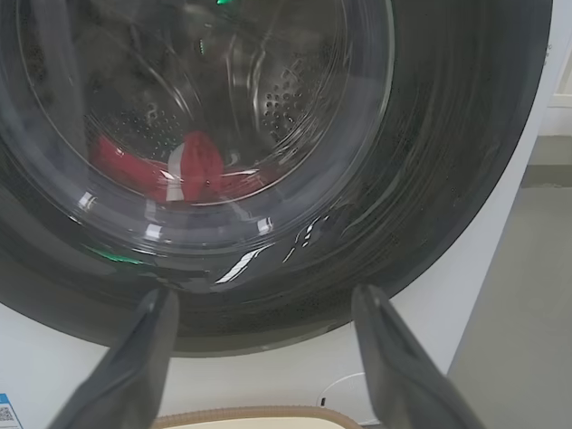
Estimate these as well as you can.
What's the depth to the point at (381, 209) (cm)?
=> Around 36.7 cm.
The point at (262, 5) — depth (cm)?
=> Its depth is about 37.0 cm.
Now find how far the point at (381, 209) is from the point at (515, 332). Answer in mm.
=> It comes to 597 mm.
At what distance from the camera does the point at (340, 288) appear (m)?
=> Somewhere near 0.386 m.
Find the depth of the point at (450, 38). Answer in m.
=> Close to 0.313 m.
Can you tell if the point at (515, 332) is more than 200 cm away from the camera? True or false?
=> False
